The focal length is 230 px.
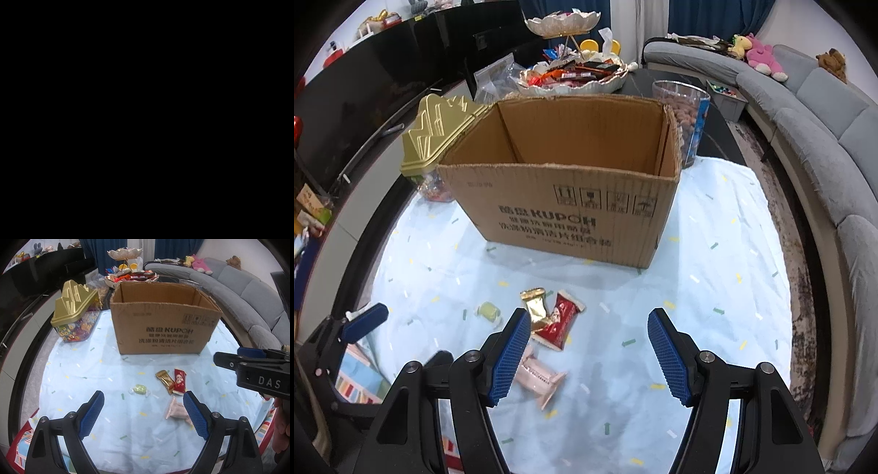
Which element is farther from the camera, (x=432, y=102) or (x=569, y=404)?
(x=432, y=102)

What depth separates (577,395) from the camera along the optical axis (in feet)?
0.671

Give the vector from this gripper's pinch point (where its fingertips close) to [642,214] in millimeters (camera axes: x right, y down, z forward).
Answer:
(43, -66, 51)

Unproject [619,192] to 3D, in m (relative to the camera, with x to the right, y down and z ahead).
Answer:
(0.022, -0.044, 0.164)

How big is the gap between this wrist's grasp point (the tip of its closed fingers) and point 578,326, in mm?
126

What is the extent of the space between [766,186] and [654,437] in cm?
122.1

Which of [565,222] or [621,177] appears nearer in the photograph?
[621,177]

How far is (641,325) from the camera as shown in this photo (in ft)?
0.785

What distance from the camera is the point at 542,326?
0.796 feet

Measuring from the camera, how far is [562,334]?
0.229 m

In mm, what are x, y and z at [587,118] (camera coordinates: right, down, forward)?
(-3, -170, 253)

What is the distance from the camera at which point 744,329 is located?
0.219 metres

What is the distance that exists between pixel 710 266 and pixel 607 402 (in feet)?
0.687

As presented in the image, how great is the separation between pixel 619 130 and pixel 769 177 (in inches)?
46.83

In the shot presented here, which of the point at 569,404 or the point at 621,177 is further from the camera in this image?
the point at 569,404

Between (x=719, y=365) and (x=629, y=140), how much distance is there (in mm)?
277

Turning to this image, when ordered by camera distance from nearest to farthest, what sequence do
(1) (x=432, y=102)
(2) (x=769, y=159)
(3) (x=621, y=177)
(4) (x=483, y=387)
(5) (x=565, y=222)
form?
(4) (x=483, y=387), (3) (x=621, y=177), (5) (x=565, y=222), (1) (x=432, y=102), (2) (x=769, y=159)

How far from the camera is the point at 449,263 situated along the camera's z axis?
0.297m

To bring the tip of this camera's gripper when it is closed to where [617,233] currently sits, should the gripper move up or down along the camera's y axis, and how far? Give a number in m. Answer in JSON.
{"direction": "up", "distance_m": 0.053}

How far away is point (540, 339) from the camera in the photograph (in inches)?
9.00

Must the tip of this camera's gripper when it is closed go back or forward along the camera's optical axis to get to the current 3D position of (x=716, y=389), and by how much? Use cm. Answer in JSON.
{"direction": "back", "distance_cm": 7.2}

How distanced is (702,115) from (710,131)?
0.738 feet

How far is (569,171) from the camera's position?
0.155 m

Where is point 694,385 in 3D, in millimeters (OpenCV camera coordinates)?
(37, 48, 64)

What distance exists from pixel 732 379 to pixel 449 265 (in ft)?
1.168

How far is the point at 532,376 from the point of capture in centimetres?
19.3

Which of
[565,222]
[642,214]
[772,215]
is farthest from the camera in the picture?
[772,215]
